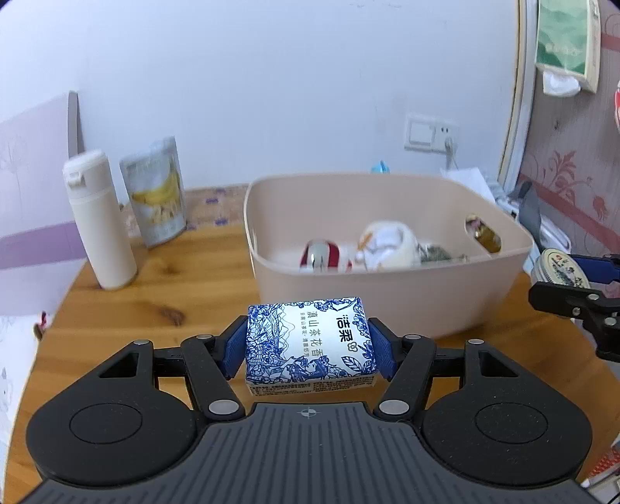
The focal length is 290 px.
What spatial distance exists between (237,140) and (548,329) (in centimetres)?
67.2

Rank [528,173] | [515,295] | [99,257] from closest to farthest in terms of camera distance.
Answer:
[99,257] < [515,295] < [528,173]

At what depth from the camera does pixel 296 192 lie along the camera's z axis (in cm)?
35.5

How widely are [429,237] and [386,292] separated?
0.251 m

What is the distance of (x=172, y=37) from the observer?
1.380 feet

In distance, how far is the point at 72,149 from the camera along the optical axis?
0.440 m

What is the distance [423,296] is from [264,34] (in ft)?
1.890

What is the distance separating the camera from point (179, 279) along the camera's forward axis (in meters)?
0.358

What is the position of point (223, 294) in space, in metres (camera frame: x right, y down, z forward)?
(-0.103, 0.049, 0.339)

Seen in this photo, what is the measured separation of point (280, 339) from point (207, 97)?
22.58 inches

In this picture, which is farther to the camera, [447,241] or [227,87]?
[227,87]

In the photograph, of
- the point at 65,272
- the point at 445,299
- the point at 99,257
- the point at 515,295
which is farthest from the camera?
the point at 65,272

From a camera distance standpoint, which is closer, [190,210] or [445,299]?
[445,299]

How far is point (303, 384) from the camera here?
0.116 meters

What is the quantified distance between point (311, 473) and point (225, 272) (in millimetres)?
352

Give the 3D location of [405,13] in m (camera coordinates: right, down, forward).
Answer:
(0.228, -0.562, 0.473)

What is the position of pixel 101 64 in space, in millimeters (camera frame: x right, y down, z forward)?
(-450, -411, 400)

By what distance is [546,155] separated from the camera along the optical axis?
59.2cm

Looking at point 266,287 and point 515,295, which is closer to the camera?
point 266,287

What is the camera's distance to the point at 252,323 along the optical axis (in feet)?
0.431

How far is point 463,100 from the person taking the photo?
2.044ft

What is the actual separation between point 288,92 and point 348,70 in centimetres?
14.6

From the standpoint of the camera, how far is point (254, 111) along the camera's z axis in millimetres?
561
